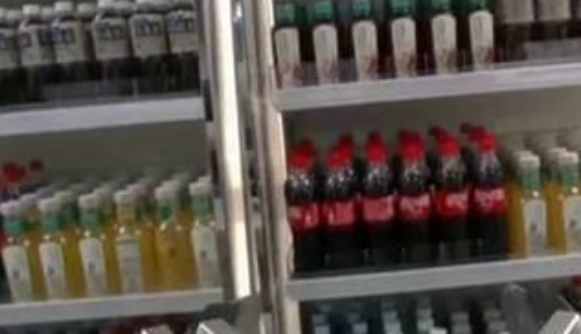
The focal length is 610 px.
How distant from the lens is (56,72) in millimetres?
1236

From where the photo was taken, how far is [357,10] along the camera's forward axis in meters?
1.15

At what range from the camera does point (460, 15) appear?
113.2 centimetres

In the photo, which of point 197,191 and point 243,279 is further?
point 197,191

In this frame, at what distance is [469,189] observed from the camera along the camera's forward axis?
1.13 meters

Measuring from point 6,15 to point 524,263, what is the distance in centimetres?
108.4

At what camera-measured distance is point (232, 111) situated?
1.03m

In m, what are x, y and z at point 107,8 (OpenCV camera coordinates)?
(-0.343, -0.302, 1.211)

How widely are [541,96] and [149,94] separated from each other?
0.88m

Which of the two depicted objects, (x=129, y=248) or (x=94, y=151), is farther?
(x=94, y=151)

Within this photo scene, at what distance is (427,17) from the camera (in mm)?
1136

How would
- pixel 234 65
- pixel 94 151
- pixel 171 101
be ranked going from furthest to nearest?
pixel 94 151
pixel 171 101
pixel 234 65

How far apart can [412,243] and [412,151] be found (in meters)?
0.17

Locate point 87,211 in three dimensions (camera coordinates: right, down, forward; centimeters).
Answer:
(-38.0, 8.6, 120.9)

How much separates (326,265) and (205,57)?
1.465 ft

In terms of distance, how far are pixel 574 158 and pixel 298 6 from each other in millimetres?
593

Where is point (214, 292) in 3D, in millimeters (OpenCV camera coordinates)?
(-138, 234, 1157)

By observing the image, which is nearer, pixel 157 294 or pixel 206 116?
pixel 206 116

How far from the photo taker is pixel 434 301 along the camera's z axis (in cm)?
131.3

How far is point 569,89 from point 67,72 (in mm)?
1102

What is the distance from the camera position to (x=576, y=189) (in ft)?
3.55

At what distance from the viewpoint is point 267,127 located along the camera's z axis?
1133 millimetres

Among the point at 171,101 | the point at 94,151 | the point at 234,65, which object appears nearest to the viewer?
the point at 234,65
